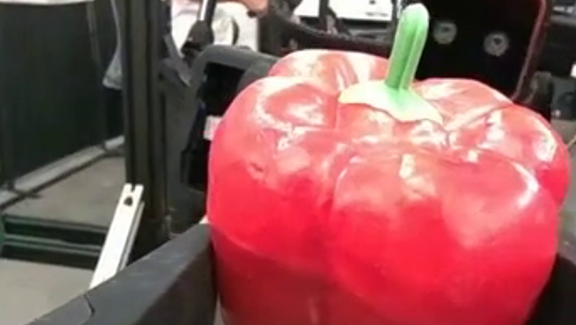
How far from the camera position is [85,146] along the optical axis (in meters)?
3.552

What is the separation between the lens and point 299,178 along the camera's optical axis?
0.086 metres

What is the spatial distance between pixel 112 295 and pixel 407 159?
4.6 cm

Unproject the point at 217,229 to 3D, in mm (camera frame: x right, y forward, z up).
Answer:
(-12, 95, -11)

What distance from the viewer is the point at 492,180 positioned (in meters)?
0.083

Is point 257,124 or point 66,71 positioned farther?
point 66,71

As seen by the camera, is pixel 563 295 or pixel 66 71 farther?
pixel 66 71

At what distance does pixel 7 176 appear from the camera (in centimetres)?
307.1

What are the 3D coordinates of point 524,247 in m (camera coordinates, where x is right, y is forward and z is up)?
(0.036, 0.081, -0.013)

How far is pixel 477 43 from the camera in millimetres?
187

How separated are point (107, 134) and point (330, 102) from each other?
377.9 centimetres

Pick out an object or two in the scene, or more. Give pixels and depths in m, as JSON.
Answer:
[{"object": "pepper", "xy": [384, 232], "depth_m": 0.079}]

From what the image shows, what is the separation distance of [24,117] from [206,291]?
10.956 feet

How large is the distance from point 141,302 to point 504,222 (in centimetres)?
5.3

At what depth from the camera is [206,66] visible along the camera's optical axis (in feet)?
0.696

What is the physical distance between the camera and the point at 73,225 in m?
0.691

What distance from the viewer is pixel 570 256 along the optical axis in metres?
0.086

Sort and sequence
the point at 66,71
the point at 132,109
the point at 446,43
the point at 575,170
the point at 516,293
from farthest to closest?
the point at 66,71 > the point at 132,109 > the point at 446,43 > the point at 575,170 > the point at 516,293
